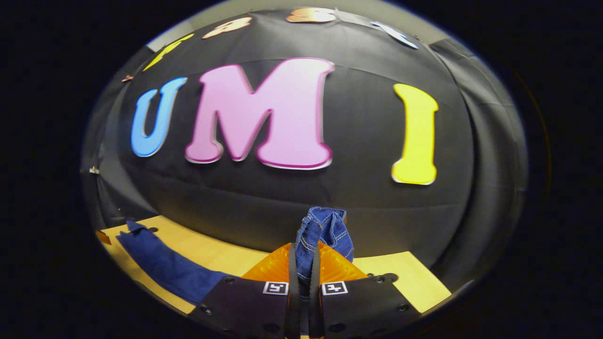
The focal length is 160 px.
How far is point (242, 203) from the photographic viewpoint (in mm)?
457

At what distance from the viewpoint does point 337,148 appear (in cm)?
39.2

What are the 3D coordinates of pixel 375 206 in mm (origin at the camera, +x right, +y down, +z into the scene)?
(233, 120, 432)

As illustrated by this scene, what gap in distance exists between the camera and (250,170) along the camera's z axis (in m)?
0.416

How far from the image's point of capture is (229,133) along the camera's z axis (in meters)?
0.394

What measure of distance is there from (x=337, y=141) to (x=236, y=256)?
56.4 cm

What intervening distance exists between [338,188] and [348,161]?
3.56 inches

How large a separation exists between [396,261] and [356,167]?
0.519 metres

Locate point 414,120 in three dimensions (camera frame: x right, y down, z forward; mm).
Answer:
(350, -187, 350)

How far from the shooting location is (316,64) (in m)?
0.328

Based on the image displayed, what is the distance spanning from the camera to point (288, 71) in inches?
13.34

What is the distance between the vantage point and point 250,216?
0.466 metres

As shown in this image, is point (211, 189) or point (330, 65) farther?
point (211, 189)

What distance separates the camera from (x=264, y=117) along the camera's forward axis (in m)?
0.377

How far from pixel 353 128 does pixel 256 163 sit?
292 millimetres

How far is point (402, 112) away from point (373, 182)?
266 mm

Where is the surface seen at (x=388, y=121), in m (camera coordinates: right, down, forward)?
(0.251, -0.171, 0.364)

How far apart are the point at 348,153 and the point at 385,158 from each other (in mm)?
120

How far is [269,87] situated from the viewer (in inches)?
13.97
